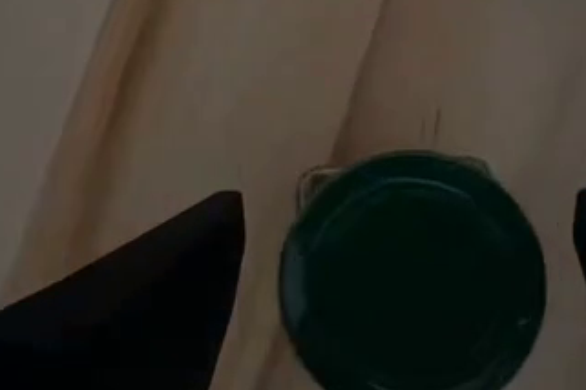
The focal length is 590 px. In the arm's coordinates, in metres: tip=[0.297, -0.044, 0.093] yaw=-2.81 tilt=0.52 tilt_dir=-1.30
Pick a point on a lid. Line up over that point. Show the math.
Lid: pixel (413, 261)
Going straight down, the gripper lands at: (412, 221)
Gap right in the image ~ -0.002 m
Gap up in the image ~ -0.007 m
Image right, in the arm's axes = (cos(yaw), sin(yaw)) = (cos(-2.81), sin(-2.81)) = (-0.946, -0.326)
Image up, in the arm's axes = (-sin(yaw), cos(yaw)) = (0.326, -0.946)
Move = gap right * image right + gap up * image up = -0.002 * (-0.946, -0.326) + (-0.007) * (0.326, -0.946) = (0.000, 0.007) m
New position = tip + move = (0.297, -0.044) + (0.000, 0.007) = (0.297, -0.037) m
Distance to move = sqrt(0.000**2 + 0.007**2) = 0.007 m
Lined up before the move (within 0.02 m)? 0.007 < 0.02, so yes
